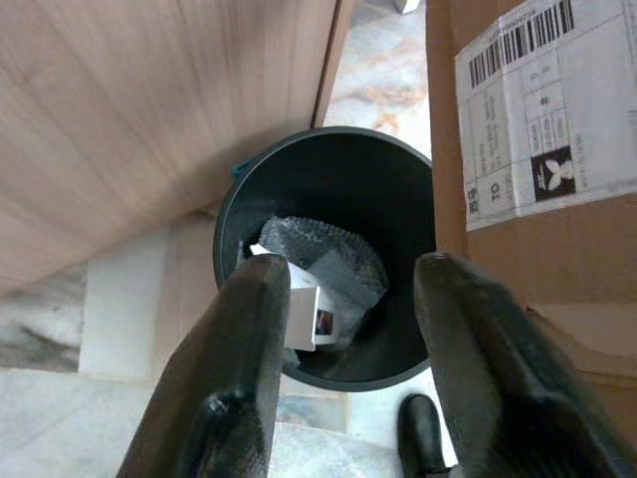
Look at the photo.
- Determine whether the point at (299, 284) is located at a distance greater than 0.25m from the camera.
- Yes
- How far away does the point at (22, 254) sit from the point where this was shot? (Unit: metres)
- 0.469m or so.
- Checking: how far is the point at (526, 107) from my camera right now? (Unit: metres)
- Its depth is about 0.161m.
